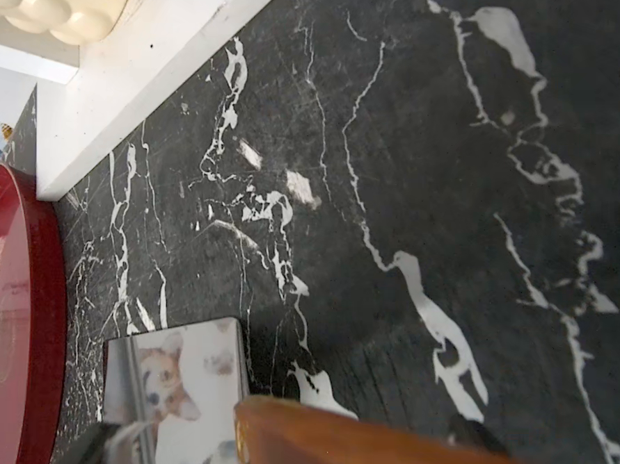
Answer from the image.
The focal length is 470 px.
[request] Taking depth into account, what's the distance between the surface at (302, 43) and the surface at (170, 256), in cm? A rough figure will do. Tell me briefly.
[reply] Measured in 3D, the distance from the surface at (302, 43) to the surface at (170, 256) is 13 cm.
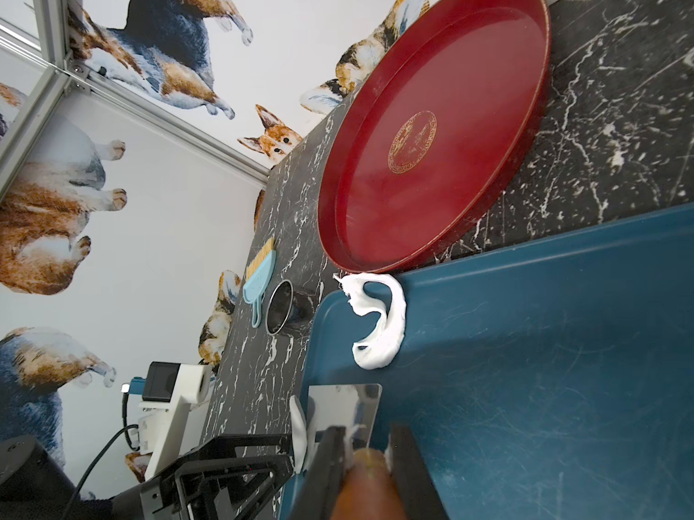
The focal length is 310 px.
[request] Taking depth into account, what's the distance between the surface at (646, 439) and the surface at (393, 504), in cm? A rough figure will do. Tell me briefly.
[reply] Measured in 3D, the distance from the surface at (646, 439) to the surface at (393, 504) is 14 cm.
